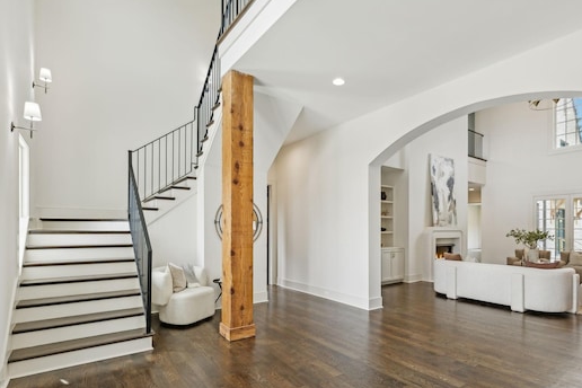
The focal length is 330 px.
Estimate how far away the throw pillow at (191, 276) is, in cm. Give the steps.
Edge pixels: (187, 263), (194, 286)
True span ~ 36.9 cm
Span in pixels = sqrt((194 - 187)**2 + (286 - 263)**2) = 24 px
Distance from the camera = focal length * true span / span in pixels = 330 * 36.9 / 24 = 507.4 cm
